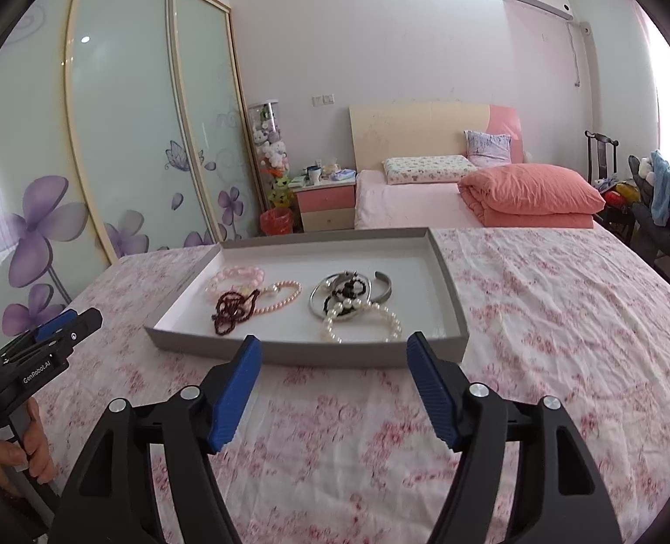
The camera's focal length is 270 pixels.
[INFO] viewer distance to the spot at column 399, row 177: 5.4 feet
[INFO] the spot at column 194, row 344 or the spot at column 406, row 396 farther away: the spot at column 194, row 344
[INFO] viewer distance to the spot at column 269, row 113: 5.9 feet
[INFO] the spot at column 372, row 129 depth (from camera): 6.2 feet
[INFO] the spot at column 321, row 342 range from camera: 0.7 feet
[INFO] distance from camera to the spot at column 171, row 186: 3.9 feet
